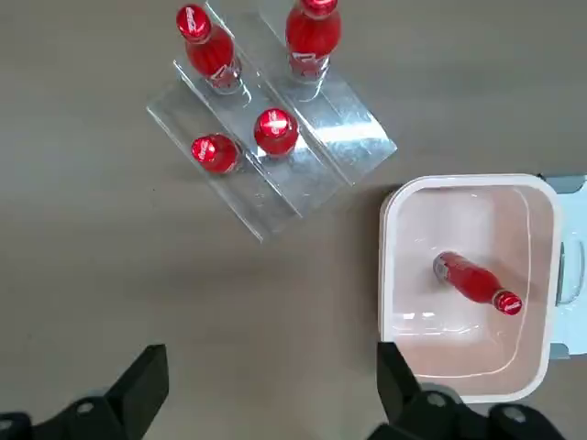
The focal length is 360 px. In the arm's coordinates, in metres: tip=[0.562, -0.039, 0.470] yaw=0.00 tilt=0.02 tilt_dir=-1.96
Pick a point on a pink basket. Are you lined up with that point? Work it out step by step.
Pink basket: pixel (469, 181)
Spot straight below the gripper: (292, 216)
Gap right in the picture: about 0.234 m
Gap up in the picture: about 0.062 m
Picture right, in the arm's axes = (cos(yaw), sin(yaw)) = (cos(0.00), sin(0.00)) = (1.000, 0.000)
Picture up, in the arm's axes = (-sin(yaw), cos(yaw)) = (0.000, 1.000)
Move = gap right * picture right + gap up * picture up = 0.234 * (1.000, 0.000) + 0.062 * (0.000, 1.000) = (0.234, 0.062) m
Target = tip + move = (0.562, -0.039) + (0.234, 0.062) = (0.796, 0.023) m
Distance to move = sqrt(0.234^2 + 0.062^2) = 0.242 m
Lined up (within 0.02 m)? 0.242 >= 0.02, so no
